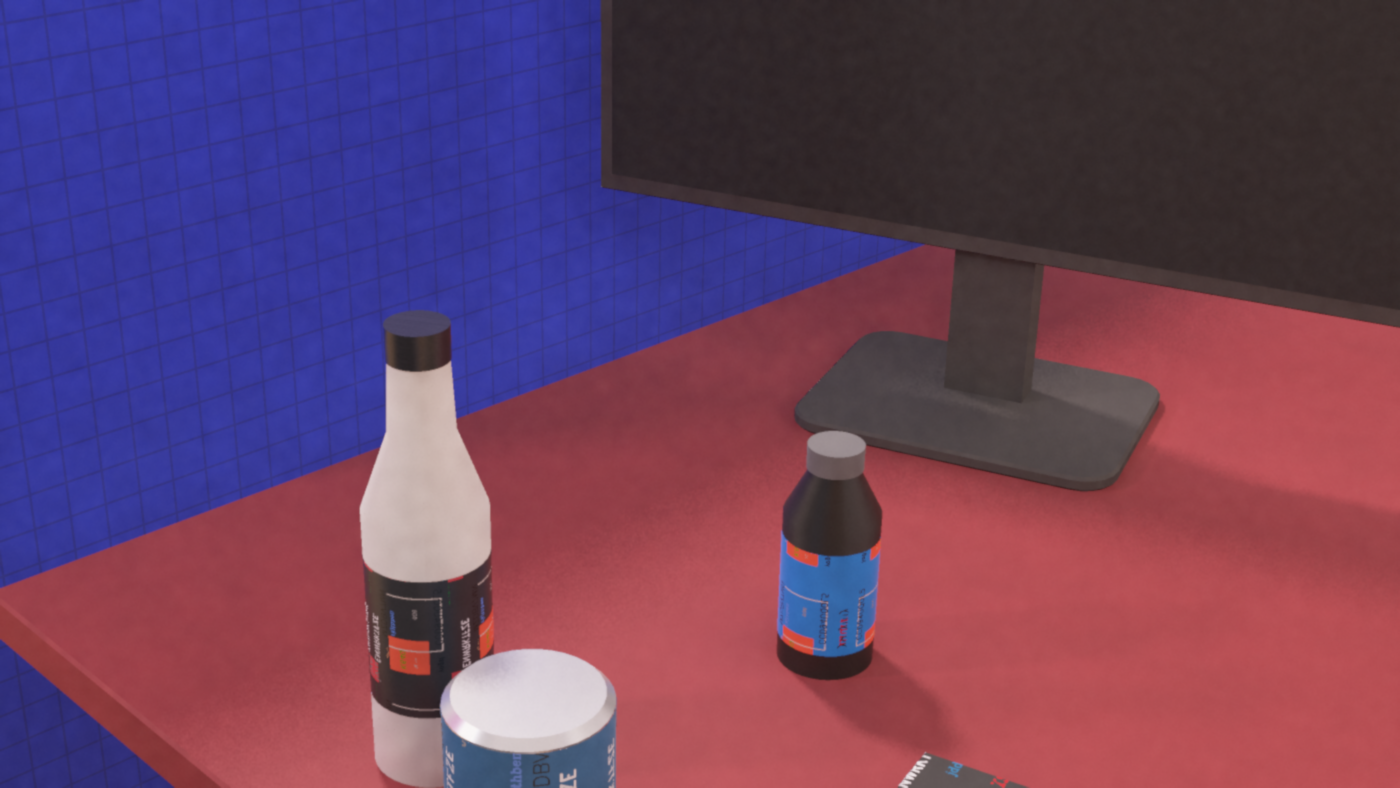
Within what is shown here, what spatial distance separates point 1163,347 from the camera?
1.434 m

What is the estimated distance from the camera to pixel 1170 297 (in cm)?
152.2

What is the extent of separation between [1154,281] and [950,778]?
499 mm

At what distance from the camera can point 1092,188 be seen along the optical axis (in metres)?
1.229

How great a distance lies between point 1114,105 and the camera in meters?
1.202

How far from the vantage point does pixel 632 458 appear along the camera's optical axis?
4.119ft

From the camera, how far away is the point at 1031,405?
131.7cm

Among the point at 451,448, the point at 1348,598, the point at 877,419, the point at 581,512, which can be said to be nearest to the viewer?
the point at 451,448

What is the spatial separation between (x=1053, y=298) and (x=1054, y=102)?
0.321 m

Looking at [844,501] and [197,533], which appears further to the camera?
[197,533]

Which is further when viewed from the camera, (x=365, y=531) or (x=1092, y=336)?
(x=1092, y=336)

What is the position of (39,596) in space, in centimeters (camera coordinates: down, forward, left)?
(11.3, 108.8, 37.0)

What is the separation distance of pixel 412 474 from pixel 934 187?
51.7 cm

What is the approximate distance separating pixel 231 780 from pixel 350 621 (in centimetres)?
14.9

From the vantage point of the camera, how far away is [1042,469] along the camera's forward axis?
48.51 inches

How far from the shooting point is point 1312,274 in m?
1.191

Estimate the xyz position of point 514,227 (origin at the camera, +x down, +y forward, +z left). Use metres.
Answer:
(-0.122, 1.422, 0.136)

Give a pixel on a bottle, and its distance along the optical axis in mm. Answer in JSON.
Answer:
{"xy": [829, 563], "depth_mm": 999}
